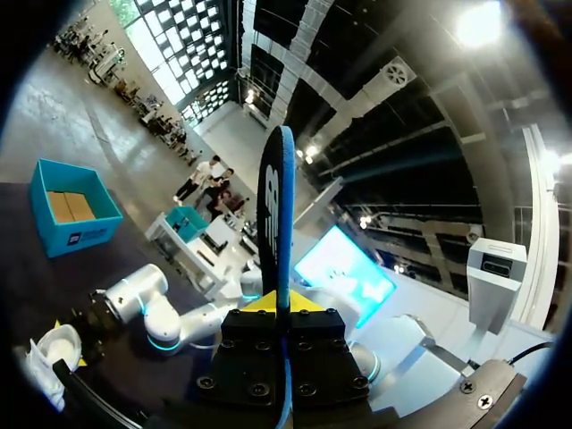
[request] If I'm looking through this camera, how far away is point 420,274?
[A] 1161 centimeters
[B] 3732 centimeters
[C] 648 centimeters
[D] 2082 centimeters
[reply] C
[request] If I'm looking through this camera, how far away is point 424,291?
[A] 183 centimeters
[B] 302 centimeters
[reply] A
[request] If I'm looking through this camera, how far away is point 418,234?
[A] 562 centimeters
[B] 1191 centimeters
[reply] A
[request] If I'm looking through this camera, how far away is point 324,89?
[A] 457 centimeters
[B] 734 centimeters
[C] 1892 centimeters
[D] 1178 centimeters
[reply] A
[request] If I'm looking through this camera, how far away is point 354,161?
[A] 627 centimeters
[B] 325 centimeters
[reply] A
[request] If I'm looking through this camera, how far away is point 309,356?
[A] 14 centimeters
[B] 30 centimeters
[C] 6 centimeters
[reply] C
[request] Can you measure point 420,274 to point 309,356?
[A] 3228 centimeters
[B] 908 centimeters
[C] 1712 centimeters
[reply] B
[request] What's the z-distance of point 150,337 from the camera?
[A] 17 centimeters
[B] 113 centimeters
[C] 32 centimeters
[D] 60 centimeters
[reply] C
